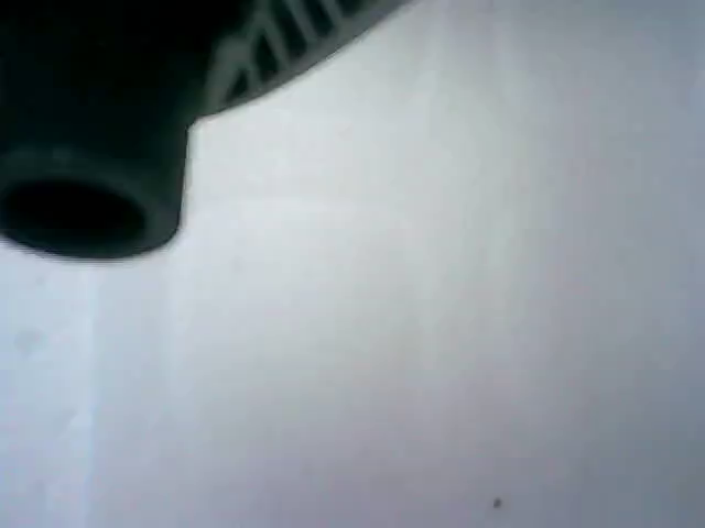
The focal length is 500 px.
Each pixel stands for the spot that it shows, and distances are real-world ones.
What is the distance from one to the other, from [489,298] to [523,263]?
2.3 cm

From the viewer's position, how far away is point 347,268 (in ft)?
0.78

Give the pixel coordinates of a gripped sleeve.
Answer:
(83, 198)

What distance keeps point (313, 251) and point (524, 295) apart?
0.339 feet

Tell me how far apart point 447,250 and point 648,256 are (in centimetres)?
9.4

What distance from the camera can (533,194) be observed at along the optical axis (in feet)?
0.76

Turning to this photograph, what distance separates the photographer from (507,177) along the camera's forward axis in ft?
0.76

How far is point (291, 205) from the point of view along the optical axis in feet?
0.77

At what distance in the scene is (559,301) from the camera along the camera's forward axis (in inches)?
9.39

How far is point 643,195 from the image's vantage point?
23.0 centimetres

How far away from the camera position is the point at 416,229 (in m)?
0.23

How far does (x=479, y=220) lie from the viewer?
23.4 centimetres

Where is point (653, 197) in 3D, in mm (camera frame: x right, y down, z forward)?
(133, -31, 230)

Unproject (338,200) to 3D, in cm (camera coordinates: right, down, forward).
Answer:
(-1.2, -3.0, 23.3)

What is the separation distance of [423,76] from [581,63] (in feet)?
0.23
